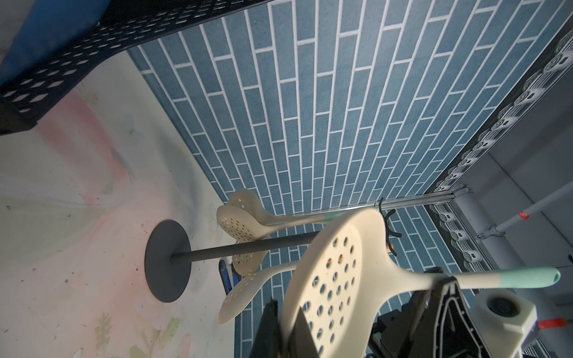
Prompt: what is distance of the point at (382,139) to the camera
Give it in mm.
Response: roughly 597 mm

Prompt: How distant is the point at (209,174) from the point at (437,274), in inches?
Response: roughly 23.9 in

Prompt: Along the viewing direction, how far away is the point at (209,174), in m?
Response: roughly 0.644 m

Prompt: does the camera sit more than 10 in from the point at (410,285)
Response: no

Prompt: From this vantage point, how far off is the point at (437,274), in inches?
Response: roughly 6.7 in

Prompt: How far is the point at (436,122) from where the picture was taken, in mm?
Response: roughly 569 mm

